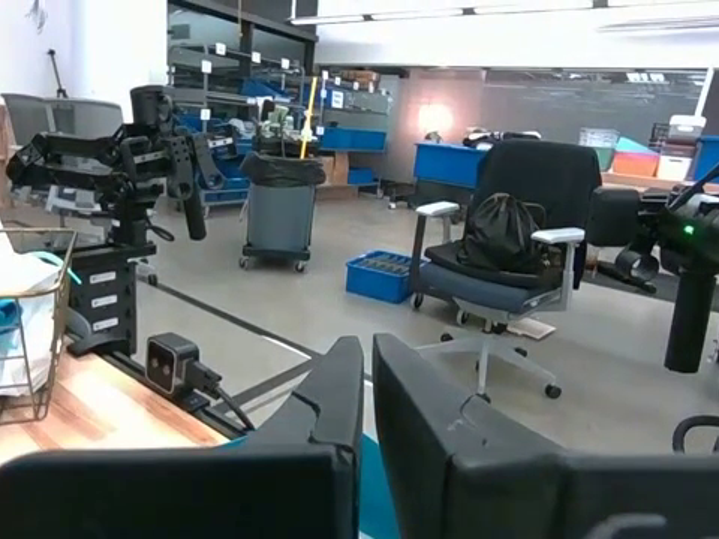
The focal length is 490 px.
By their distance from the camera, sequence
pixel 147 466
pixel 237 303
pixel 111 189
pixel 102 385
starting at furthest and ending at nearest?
pixel 237 303 > pixel 111 189 > pixel 102 385 > pixel 147 466

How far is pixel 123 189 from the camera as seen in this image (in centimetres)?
81.1

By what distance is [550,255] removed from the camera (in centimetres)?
177.3

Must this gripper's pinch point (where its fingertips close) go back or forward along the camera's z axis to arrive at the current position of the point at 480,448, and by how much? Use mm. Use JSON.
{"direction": "back", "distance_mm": 50}

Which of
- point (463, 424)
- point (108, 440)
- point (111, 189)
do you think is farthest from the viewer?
point (111, 189)

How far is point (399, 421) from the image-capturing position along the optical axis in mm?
81

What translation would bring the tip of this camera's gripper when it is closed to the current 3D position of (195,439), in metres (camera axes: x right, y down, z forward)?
(-0.140, 0.122, 0.285)

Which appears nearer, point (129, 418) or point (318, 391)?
point (318, 391)

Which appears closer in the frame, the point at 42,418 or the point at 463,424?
the point at 463,424

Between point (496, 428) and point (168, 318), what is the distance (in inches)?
111.47

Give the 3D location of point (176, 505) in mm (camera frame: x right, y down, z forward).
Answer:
(-14, 17, 35)

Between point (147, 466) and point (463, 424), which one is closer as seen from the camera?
point (147, 466)

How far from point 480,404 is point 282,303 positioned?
9.964ft

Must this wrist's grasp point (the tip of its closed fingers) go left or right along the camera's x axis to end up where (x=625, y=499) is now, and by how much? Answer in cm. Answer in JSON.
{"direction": "right", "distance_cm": 1.7}

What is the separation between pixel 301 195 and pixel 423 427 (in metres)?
3.561

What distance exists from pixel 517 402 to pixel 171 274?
2.395 metres

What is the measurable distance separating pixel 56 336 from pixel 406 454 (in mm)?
443

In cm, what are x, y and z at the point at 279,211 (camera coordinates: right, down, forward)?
(-59.4, -42.3, 354.2)

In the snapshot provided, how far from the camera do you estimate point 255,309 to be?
9.620ft

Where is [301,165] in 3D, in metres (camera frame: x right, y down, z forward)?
(-0.420, -0.747, 3.476)

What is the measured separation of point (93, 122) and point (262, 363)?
1.880 meters

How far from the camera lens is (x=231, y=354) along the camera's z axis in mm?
2356

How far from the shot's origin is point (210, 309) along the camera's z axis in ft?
9.392

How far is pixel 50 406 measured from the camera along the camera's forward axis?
1.345ft

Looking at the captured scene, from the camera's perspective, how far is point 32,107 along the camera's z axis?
10.350 ft

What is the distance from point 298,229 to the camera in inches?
142.86

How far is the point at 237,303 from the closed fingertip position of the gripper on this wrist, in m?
2.976
